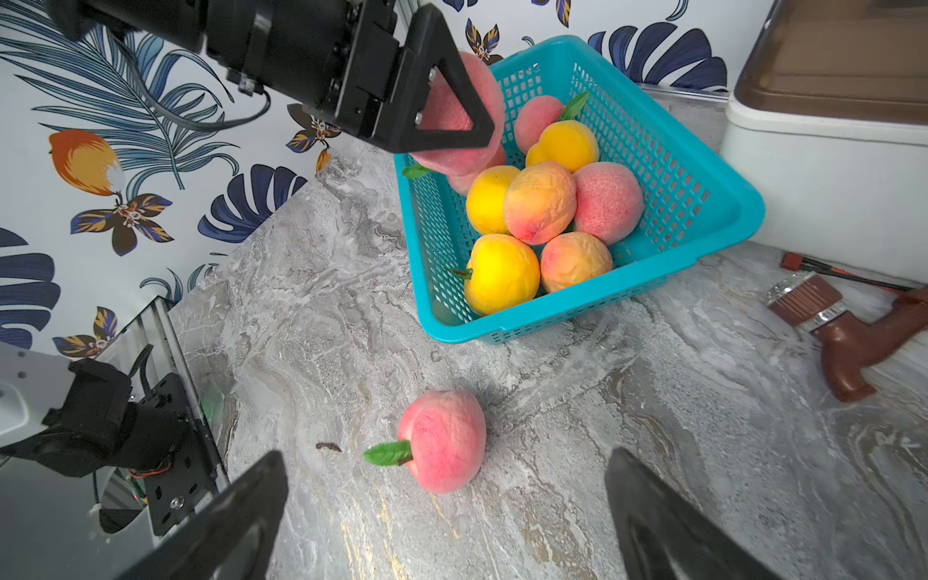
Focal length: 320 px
Would the green leaf at <388, 454> remain out ahead of the end effector after it moves 5 cm forward? Answer in JSON.
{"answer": true}
How much should the claw move across and up or down to aim at the basket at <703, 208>? Answer in centimeters. Answer in JSON. Positive means right and down.
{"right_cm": 20.4, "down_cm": -2.2}
How far are the tips of the gripper jaws from the brown tap fitting? Answer in centimeters. Answer in JSON.
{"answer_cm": 31.6}
what is distance of the basket to the camera
Answer in centimeters. Answer in JSON.
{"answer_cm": 26.3}
can u tell if the green leaf at <388, 454> is left or right of gripper
Answer in JSON.
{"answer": "left"}
